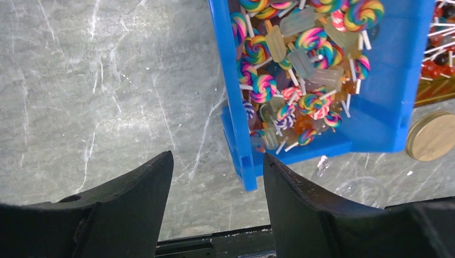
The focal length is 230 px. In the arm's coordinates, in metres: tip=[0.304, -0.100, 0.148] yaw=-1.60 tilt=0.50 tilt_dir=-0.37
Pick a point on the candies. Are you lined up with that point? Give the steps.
Candies: at (290, 80)
Spot straight below the gripper: (201, 97)
Error right in the image ~ 0.081 m
Error up in the image ~ 0.031 m
Image right, in the arm's axes = (cos(yaw), sin(yaw)) = (cos(-1.60), sin(-1.60)) = (-0.029, -1.000)
Image up, in the arm's axes = (-sin(yaw), cos(yaw)) = (1.000, -0.029)
Move = error right * image right + error up * image up = 0.081 * (-0.029, -1.000) + 0.031 * (1.000, -0.029) = (0.029, -0.082) m
Goal = tip + move = (0.304, -0.100) + (0.029, -0.082) = (0.333, -0.182) m
Length of the move = sqrt(0.029**2 + (-0.082)**2) = 0.087 m
Lined up (within 0.02 m)? 0.087 >= 0.02, so no
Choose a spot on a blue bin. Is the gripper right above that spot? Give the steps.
Blue bin: at (391, 123)
Spot straight below the gripper: (201, 97)
Error right in the image ~ 0.162 m
Error up in the image ~ 0.000 m
Image right, in the arm's axes = (cos(yaw), sin(yaw)) = (cos(-1.60), sin(-1.60)) = (-0.029, -1.000)
Image up, in the arm's axes = (-sin(yaw), cos(yaw)) = (1.000, -0.029)
Move = error right * image right + error up * image up = 0.162 * (-0.029, -1.000) + 0.000 * (1.000, -0.029) = (-0.005, -0.162) m
Goal = tip + move = (0.304, -0.100) + (-0.005, -0.162) = (0.299, -0.262) m
Length of the move = sqrt((-0.005)**2 + (-0.162)**2) = 0.162 m
Lined up (within 0.02 m)? 0.162 >= 0.02, so no
